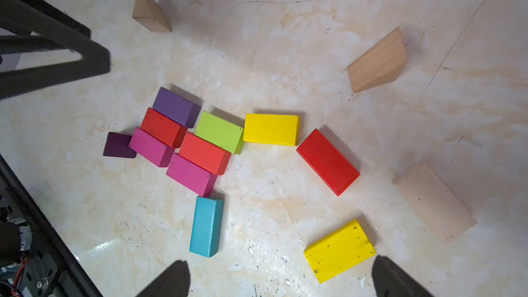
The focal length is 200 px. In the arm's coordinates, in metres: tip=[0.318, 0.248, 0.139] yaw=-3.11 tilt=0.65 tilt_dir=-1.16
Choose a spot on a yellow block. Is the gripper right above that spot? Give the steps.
Yellow block: pixel (339, 251)
Where the gripper would land: (312, 222)
Gap right in the image: about 0.027 m
Gap up in the image: about -0.021 m
Image right, in the arm's axes = (cos(yaw), sin(yaw)) = (cos(-3.11), sin(-3.11)) = (-1.000, -0.032)
Image up, in the arm's axes = (-sin(yaw), cos(yaw)) = (0.032, -1.000)
Move = gap right * image right + gap up * image up = 0.027 * (-1.000, -0.032) + (-0.021) * (0.032, -1.000) = (-0.028, 0.020) m
Target = tip + move = (0.318, 0.248) + (-0.028, 0.020) = (0.290, 0.268) m
Length of the move = sqrt((-0.028)^2 + 0.020^2) = 0.034 m
Lined up (within 0.02 m)? 0.034 >= 0.02, so no
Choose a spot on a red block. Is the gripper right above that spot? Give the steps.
Red block: pixel (328, 161)
Where the gripper would land: (312, 222)
Gap right in the image: about 0.018 m
Gap up in the image: about 0.058 m
Image right, in the arm's axes = (cos(yaw), sin(yaw)) = (cos(-3.11), sin(-3.11)) = (-1.000, -0.032)
Image up, in the arm's axes = (-sin(yaw), cos(yaw)) = (0.032, -1.000)
Move = gap right * image right + gap up * image up = 0.018 * (-1.000, -0.032) + 0.058 * (0.032, -1.000) = (-0.016, -0.059) m
Target = tip + move = (0.318, 0.248) + (-0.016, -0.059) = (0.302, 0.189) m
Length of the move = sqrt((-0.016)^2 + (-0.059)^2) = 0.061 m
Lined up (within 0.02 m)? 0.061 >= 0.02, so no
